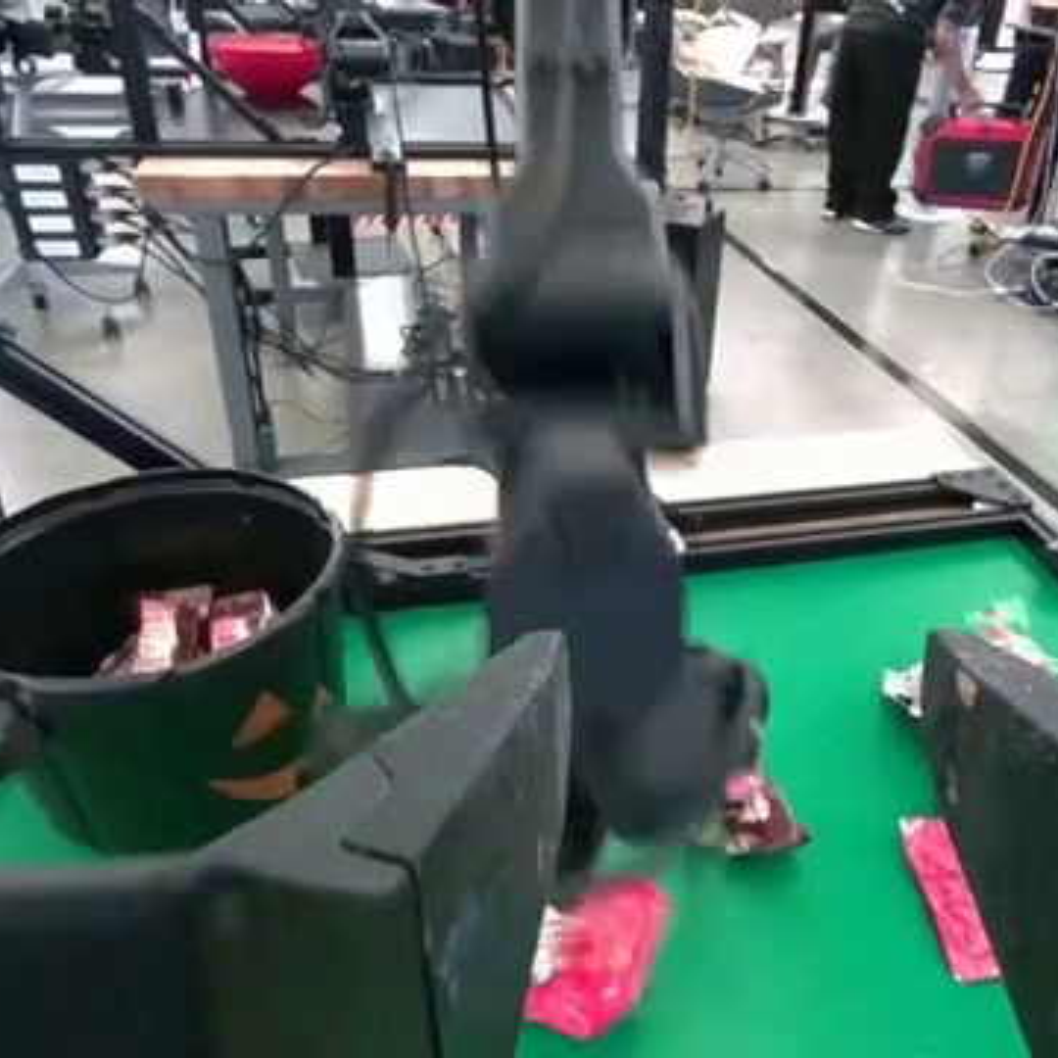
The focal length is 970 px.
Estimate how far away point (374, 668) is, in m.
0.59
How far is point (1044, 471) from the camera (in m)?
2.65
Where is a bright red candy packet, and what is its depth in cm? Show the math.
Position in the image: (612, 936)
Edge pixels: (556, 937), (649, 974)
Apparent span = √((649 − 556)² + (974 − 937)²) = 100 px
Real span ≈ 4.4 cm
Depth = focal length × real span ÷ apparent span = 970 × 4.4 ÷ 100 = 42.7 cm
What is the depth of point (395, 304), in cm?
294.9
